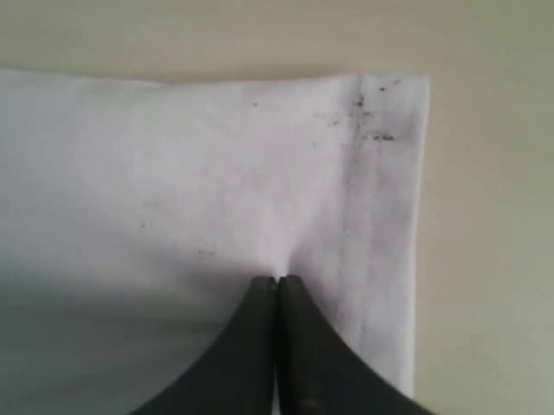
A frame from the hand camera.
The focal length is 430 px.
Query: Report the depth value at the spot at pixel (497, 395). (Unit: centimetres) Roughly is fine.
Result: 12 cm or so.
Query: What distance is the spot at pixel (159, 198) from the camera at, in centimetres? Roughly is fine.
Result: It's roughly 12 cm from the lens.
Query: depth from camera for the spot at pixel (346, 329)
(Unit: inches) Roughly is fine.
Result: 5 in from the camera.
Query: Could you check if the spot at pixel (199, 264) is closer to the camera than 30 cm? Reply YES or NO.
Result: YES
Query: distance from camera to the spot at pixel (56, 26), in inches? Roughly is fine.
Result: Maybe 5 in.
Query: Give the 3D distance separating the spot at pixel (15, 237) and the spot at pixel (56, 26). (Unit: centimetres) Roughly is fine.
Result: My estimate is 6 cm.
